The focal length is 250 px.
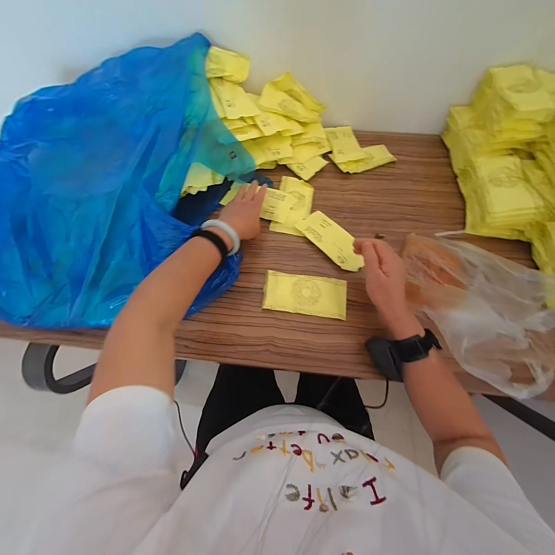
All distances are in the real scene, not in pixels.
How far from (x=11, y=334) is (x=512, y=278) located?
3.061ft

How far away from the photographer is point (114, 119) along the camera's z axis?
0.555 m

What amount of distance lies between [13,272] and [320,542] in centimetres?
61.7

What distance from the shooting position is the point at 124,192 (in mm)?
477

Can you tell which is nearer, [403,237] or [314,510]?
[314,510]

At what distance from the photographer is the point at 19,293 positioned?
0.452 metres

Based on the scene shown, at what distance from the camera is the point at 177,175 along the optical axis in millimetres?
529

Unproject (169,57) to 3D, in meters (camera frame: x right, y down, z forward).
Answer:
(-0.244, -0.496, 0.557)

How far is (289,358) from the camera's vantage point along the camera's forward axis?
17.65 inches

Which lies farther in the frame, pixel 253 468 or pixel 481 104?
pixel 481 104

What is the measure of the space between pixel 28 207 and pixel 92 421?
0.463 m

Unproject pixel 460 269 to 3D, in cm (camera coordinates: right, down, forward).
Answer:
(35.9, -1.6, 48.5)

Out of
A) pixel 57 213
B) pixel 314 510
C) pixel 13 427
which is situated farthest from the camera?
pixel 13 427

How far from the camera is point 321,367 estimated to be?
0.444 meters

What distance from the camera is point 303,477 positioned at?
276 mm

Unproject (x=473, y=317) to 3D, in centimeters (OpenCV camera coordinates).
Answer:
(30.3, 6.3, 38.3)

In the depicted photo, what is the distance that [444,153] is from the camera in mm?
690

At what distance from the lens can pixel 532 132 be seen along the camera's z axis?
529 mm

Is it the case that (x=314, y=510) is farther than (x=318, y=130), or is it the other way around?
(x=318, y=130)

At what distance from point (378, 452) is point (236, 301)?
1.084 ft

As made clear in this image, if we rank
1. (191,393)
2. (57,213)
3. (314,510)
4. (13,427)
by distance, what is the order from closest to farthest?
1. (314,510)
2. (57,213)
3. (191,393)
4. (13,427)

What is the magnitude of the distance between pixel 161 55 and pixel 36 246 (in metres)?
0.492

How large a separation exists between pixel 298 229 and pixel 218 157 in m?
0.253
